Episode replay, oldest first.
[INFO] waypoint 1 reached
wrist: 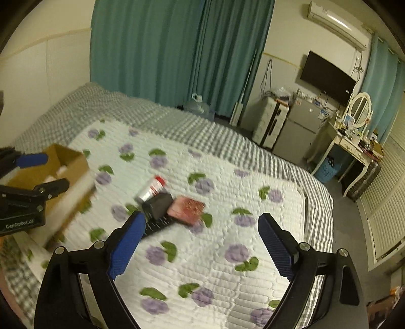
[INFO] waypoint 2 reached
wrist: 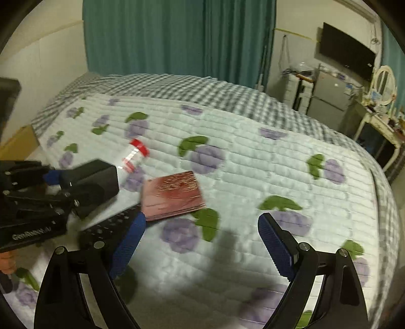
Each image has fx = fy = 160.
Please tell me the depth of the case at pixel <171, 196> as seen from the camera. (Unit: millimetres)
169mm
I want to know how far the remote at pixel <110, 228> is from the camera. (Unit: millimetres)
149mm
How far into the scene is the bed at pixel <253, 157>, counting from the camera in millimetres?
204mm
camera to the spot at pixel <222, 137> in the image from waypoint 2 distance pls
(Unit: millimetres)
224mm
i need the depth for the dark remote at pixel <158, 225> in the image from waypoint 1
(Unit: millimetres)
309mm
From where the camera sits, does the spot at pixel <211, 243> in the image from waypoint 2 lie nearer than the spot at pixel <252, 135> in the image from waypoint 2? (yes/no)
Yes
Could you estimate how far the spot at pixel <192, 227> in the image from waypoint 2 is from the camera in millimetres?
153mm
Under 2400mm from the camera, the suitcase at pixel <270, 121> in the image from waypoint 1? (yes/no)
Yes
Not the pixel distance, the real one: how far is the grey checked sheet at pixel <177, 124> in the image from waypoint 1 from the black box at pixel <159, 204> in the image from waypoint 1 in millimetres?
309mm
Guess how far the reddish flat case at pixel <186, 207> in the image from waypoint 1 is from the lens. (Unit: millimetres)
343mm
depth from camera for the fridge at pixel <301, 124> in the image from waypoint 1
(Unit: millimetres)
1426mm
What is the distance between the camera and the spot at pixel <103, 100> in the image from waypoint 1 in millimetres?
608mm
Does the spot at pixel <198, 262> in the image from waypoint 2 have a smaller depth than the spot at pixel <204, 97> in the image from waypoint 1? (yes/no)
Yes
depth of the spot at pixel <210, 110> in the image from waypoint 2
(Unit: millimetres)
252mm
